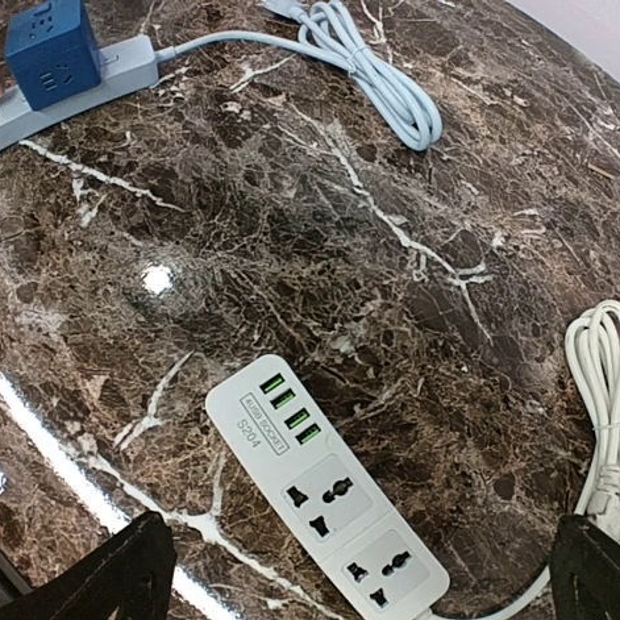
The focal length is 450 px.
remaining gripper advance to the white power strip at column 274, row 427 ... 11.0 centimetres
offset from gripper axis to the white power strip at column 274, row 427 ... 4.5 centimetres to the left / 5.6 centimetres down
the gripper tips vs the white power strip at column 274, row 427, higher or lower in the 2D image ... lower
